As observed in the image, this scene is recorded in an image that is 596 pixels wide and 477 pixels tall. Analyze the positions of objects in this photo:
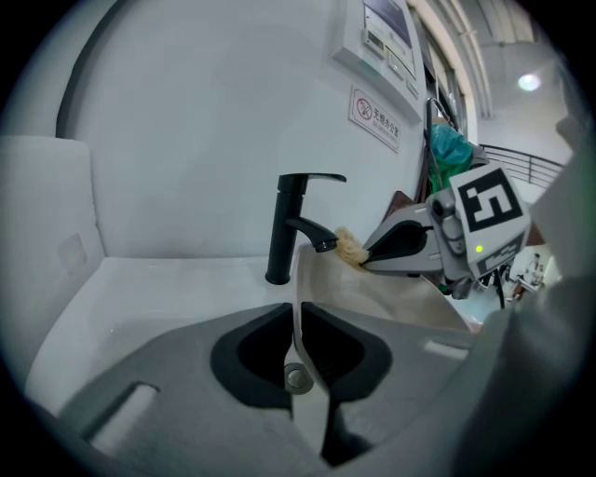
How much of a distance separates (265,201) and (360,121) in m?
0.343

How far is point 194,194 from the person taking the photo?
218 mm

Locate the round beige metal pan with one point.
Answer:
(382, 292)

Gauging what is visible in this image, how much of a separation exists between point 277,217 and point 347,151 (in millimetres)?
276

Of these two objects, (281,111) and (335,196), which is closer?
(281,111)

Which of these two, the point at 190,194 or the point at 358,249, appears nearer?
the point at 358,249

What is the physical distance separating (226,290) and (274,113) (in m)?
0.336

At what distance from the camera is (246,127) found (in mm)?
215

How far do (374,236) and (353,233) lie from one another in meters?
0.248

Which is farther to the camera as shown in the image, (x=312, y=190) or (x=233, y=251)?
(x=312, y=190)

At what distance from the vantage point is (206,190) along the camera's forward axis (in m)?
0.226

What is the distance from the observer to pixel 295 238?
0.211 m

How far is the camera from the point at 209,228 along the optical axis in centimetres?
25.0

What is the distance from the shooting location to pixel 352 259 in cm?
17.9

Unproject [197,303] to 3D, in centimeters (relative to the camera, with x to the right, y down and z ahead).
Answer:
(-13.9, 9.4, 16.1)

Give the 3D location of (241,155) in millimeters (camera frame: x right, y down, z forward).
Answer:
(-104, -152, 231)

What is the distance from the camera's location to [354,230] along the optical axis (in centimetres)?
42.0

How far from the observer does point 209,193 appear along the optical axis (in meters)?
0.230
